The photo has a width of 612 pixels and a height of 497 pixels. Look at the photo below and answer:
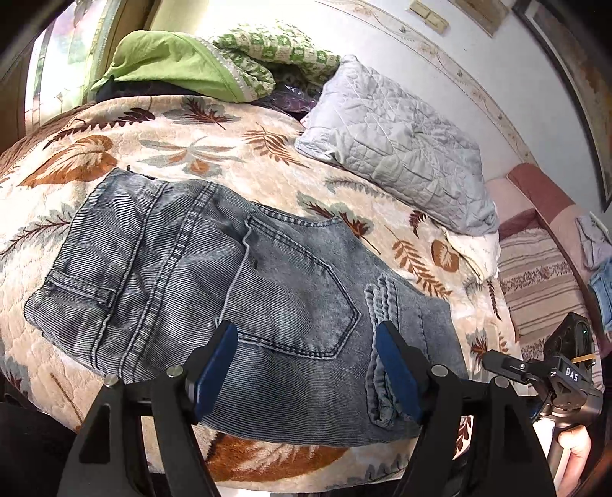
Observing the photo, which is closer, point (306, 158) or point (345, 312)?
point (345, 312)

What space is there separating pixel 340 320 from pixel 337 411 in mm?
85

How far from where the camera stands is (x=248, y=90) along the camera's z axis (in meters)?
0.441

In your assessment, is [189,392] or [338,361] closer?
[189,392]

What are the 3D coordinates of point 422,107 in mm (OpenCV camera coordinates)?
(352, -469, 527)

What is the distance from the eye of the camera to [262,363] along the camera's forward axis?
0.469 ft

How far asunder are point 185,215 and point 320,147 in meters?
0.417

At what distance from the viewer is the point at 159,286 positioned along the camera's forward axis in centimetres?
13.7

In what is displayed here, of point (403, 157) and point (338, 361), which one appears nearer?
point (338, 361)

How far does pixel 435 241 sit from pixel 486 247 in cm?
21.3

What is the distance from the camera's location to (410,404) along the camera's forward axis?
0.064m

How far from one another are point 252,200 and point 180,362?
0.228 meters

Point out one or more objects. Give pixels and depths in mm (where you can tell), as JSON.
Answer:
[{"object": "grey quilted pillow", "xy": [394, 142], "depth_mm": 482}, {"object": "leaf-patterned blanket", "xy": [230, 142], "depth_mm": 373}, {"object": "green cloth", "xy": [172, 61]}, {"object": "striped cover", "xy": [536, 275]}, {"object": "green patterned blanket", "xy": [275, 50]}]

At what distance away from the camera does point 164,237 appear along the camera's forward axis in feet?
0.504

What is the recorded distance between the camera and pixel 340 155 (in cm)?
50.1

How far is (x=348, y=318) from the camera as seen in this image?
214mm

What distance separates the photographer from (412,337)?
0.237 metres

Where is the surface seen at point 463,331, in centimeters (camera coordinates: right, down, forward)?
(28.0, 12.1, 33.5)
